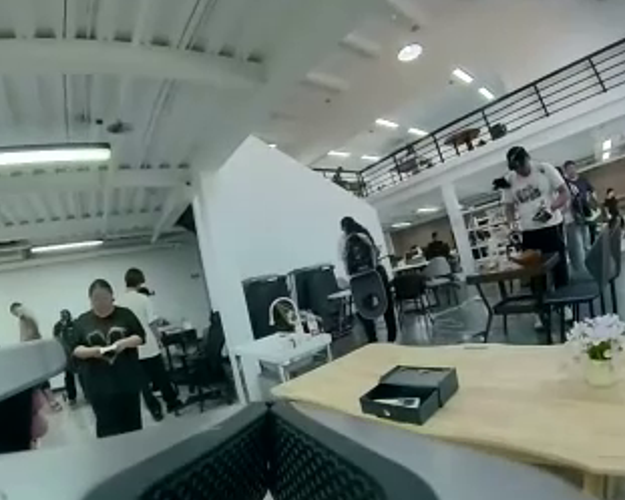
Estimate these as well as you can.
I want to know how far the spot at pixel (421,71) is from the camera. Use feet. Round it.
21
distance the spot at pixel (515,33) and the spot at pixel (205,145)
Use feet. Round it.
21
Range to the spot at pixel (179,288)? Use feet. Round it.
18
